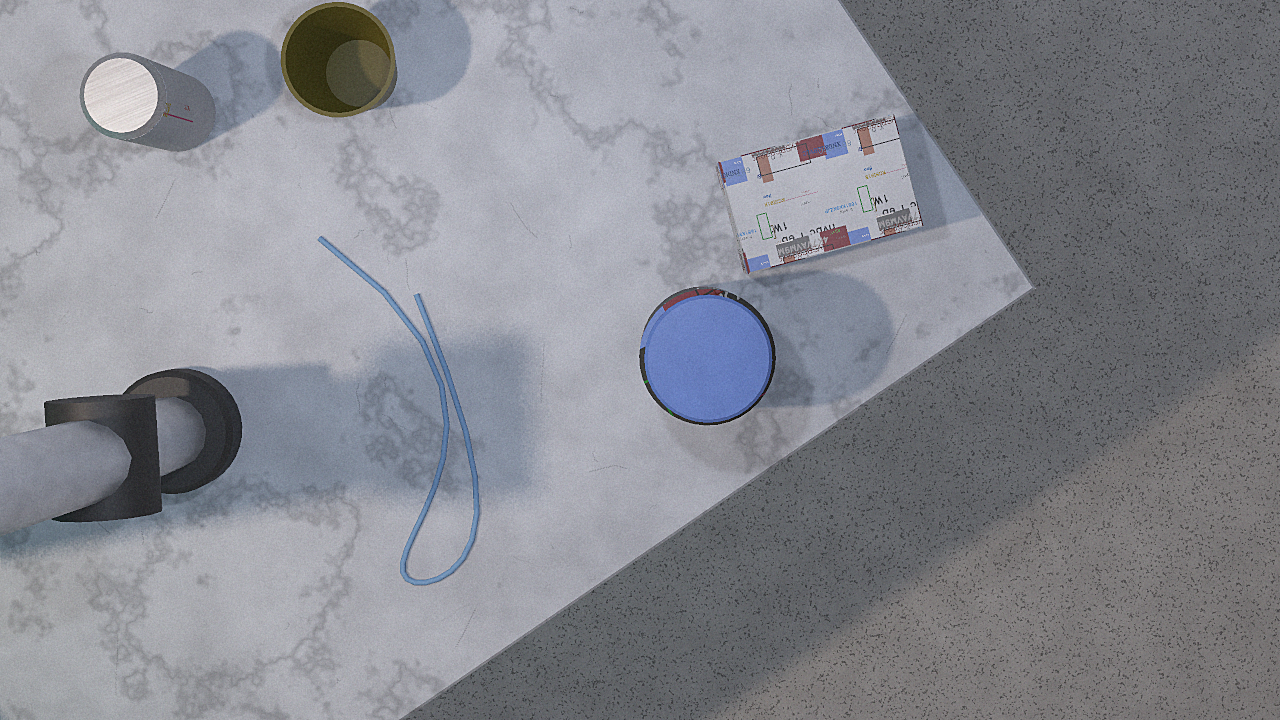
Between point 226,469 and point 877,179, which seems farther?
point 226,469

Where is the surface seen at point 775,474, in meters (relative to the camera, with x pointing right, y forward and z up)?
(0.161, 2.168, -0.136)

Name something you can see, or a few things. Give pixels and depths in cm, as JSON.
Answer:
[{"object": "box", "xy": [819, 194], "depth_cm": 117.4}, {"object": "cup", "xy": [339, 60], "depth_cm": 123.6}]

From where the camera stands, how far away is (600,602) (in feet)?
7.148

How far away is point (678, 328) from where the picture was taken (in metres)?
1.113

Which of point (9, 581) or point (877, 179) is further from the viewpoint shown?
point (9, 581)

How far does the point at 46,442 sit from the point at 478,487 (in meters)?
0.358

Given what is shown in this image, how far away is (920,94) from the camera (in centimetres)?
214.2

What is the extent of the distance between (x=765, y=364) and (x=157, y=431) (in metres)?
0.373

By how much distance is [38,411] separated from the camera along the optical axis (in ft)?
4.118

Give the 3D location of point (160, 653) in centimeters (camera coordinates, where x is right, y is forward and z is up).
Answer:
(-33.2, 126.4, -20.4)

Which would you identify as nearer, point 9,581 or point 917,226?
point 917,226

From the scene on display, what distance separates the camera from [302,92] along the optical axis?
1.168 metres

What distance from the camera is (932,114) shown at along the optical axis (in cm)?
214.4

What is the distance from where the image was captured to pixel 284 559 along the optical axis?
1.259 meters

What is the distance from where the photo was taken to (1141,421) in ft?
7.090

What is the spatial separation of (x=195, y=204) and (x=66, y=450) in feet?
1.027

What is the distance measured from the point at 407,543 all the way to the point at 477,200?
24.0 centimetres
